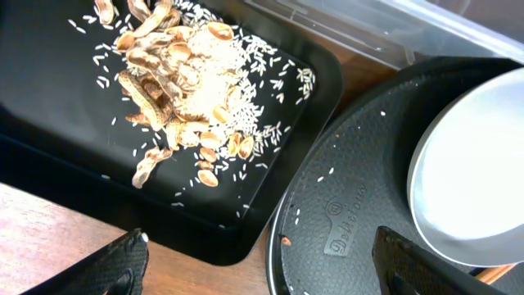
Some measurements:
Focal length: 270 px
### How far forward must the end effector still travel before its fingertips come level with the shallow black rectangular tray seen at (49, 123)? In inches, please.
About 5.1 inches.

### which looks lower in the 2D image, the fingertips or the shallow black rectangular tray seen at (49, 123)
The fingertips are lower in the 2D image.

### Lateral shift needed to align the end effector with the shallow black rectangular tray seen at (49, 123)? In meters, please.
0.173 meters to the left or so.

